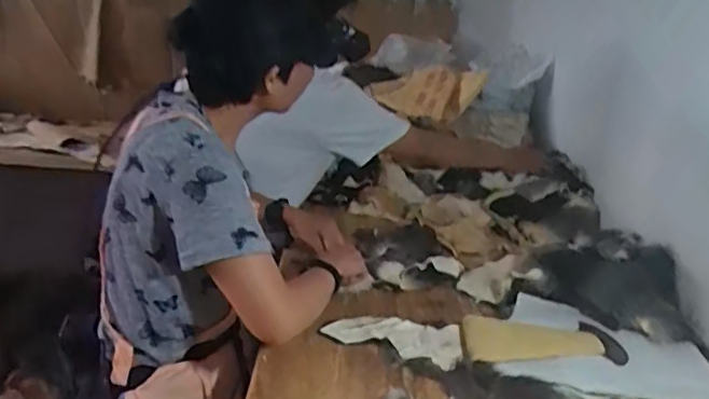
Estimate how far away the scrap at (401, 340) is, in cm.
96.3
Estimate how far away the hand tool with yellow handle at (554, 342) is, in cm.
97.0
